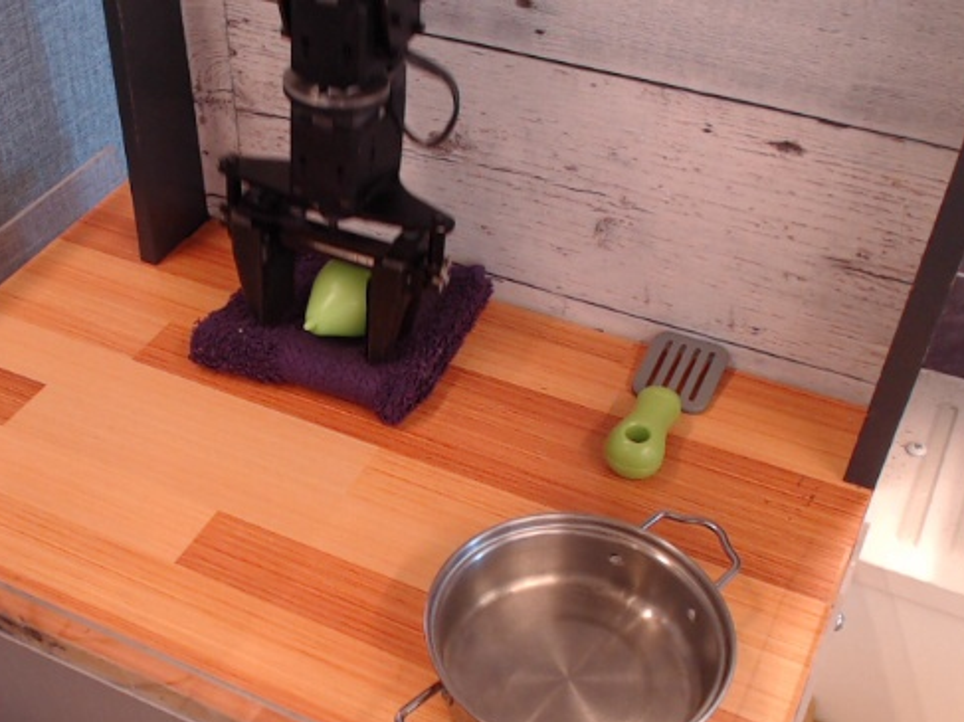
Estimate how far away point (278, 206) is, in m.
0.501
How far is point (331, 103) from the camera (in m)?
0.433
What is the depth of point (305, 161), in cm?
46.1
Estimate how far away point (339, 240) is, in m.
0.484
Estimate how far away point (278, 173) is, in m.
0.486
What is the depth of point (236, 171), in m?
0.485
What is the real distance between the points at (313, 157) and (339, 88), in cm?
3.1
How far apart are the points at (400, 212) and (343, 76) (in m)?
0.058
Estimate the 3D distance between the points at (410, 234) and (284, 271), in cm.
7.0
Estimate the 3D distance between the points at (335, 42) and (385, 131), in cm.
4.9
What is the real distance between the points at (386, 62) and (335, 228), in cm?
7.6
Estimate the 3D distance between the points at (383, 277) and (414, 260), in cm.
1.4
